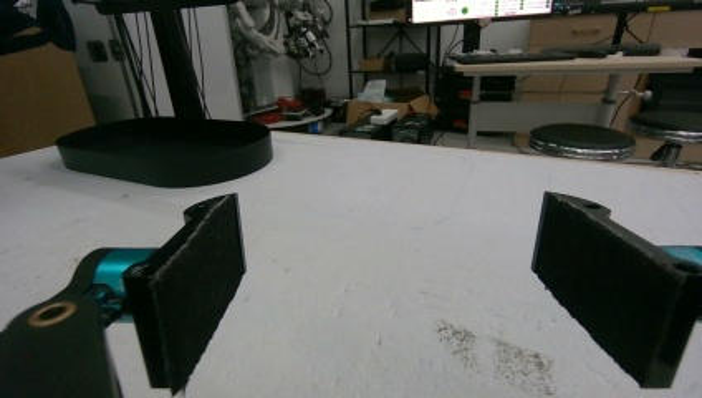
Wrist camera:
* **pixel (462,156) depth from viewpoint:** 0.41 m.
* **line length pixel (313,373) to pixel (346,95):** 3.33 m.
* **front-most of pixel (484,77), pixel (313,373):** Pixel (313,373).
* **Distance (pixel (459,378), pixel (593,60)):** 1.52 m.
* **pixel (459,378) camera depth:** 0.15 m.
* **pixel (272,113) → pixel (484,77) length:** 1.57 m.
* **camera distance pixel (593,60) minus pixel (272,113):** -1.32 m.
